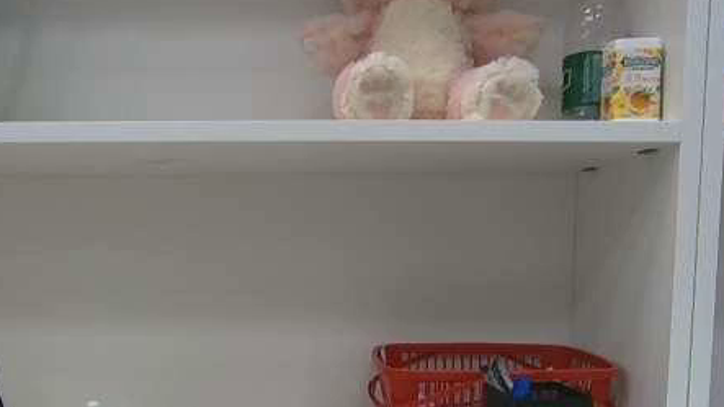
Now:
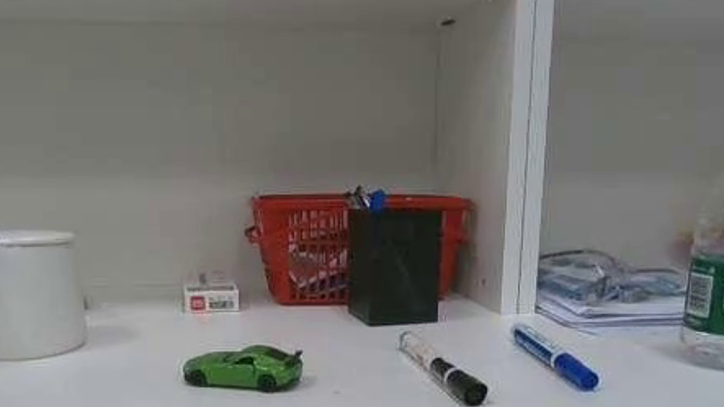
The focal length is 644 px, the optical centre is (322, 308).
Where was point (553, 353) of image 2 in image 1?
out of view
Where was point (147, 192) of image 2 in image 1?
[270, 338]
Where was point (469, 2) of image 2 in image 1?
[619, 157]
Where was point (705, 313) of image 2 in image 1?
out of view
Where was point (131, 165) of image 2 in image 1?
[255, 312]
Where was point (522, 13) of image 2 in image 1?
[684, 180]
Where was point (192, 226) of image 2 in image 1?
[313, 373]
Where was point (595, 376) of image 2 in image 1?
out of view
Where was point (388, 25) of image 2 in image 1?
[523, 172]
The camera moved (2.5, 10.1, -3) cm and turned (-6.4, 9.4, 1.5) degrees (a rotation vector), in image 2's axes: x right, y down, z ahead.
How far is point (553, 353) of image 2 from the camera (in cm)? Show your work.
In image 1: out of view, so can't triangulate
Estimated depth ≈ 47.6 cm
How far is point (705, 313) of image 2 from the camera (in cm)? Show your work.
In image 1: out of view, so can't triangulate
Estimated depth ≈ 47.3 cm
